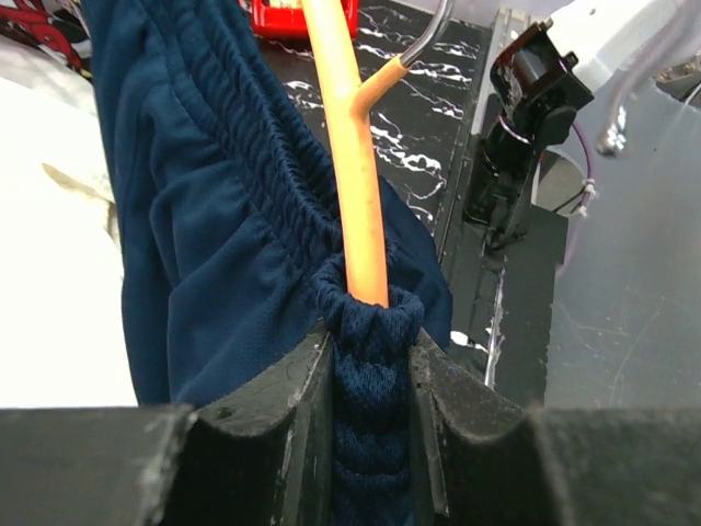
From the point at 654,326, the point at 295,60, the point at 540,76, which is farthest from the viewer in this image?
the point at 295,60

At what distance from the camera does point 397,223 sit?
17.93 inches

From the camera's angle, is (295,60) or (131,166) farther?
(295,60)

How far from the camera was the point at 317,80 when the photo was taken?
0.559m

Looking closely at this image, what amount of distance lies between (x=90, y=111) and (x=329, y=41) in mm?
422

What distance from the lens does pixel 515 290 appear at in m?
0.455

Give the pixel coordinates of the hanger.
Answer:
[354, 164]

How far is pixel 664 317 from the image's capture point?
1.523ft

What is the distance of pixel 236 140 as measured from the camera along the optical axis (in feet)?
0.689

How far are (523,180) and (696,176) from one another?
258 millimetres

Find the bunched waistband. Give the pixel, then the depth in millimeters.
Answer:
(217, 197), 205 millimeters

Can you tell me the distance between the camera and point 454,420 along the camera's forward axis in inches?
2.70

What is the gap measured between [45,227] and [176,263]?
0.671ft

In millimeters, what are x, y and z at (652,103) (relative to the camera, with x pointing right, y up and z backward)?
(417, 221, -628)

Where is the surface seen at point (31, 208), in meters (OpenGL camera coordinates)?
(-0.237, 0.040, -0.362)

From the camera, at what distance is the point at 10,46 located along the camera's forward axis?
1.577 feet

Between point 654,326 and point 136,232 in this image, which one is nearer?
point 136,232

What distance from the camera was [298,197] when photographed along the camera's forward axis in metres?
0.174

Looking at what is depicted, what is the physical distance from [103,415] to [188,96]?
0.214 meters
